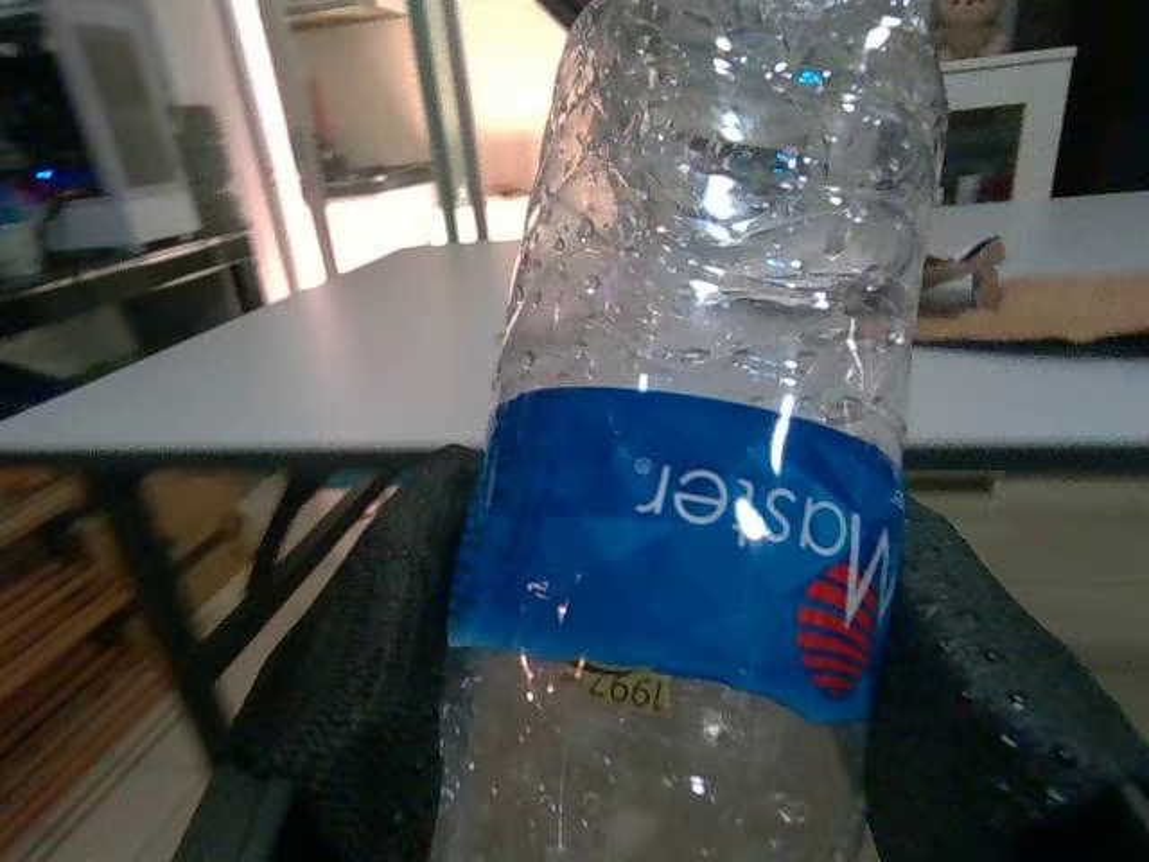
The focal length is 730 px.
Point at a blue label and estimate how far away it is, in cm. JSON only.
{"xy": [659, 530], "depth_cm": 6.4}
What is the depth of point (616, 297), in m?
0.078
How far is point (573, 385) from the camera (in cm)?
7.4
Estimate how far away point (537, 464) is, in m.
0.070
